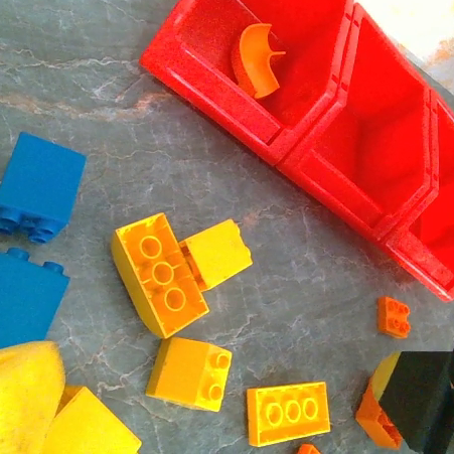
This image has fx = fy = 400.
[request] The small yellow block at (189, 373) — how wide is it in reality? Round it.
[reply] Probably around 4 cm.
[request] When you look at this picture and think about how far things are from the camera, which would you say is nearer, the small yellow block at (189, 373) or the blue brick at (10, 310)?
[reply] Going with the blue brick.
